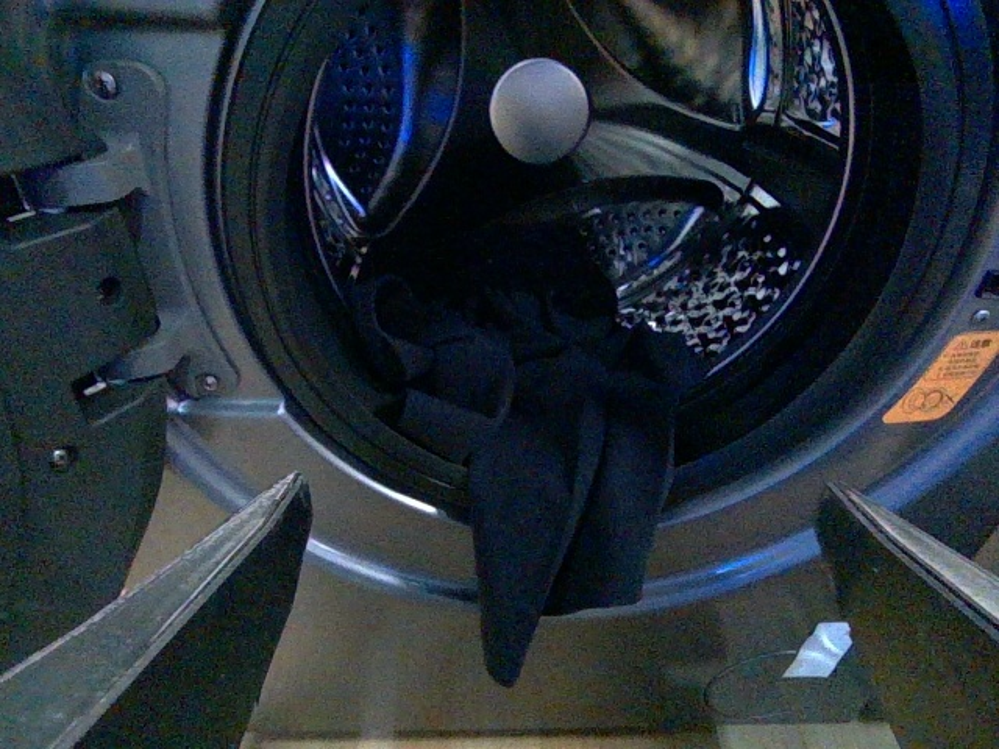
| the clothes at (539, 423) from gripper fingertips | 31 cm |
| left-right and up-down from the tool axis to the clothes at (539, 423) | right 2 cm, down 16 cm |
